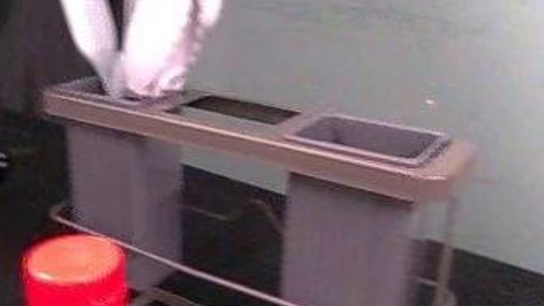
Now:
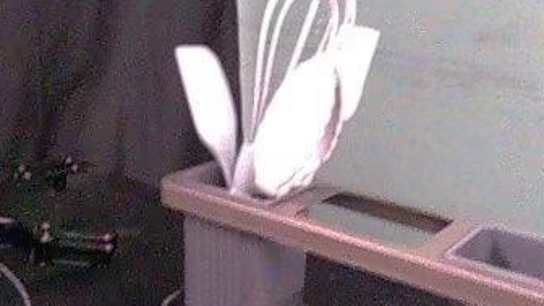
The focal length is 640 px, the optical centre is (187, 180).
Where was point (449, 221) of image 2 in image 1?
[297, 112]
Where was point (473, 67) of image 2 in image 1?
[360, 0]
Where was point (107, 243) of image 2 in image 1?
[1, 161]
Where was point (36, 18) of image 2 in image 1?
out of view
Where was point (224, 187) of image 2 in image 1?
[102, 94]
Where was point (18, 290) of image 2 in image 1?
out of view
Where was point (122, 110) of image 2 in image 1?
[27, 48]
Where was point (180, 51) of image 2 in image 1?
out of view
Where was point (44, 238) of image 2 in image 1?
out of view
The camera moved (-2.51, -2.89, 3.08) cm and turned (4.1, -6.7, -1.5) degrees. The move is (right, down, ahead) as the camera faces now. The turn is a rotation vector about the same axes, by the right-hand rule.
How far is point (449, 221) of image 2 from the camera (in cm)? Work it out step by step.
In image 1: (297, 112)
Lens distortion: small
Without the rotation = (297, 112) rotated by (-4.1, 6.7, 1.5) degrees = (376, 161)
Disparity in x = 376 − 449 = -73 px
Pixels from centre = 376 − 187 = 189 px
Depth = (focal length × move right − pixels from centre × move ahead) / disparity = (640 × (-2.51) − 189 × 3.08) / (-73) = (-1606.4 − 582.12) / (-73) = -2188.52 / (-73) = 30.0 cm
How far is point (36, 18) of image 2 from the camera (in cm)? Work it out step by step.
In image 1: out of view, so can't triangulate
Depth by eye ≈ 87.8 cm
